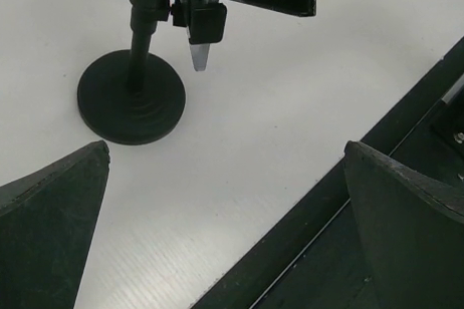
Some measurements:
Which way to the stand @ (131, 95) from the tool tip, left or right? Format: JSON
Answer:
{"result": "left"}
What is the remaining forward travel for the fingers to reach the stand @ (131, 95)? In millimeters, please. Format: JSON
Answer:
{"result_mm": 181}
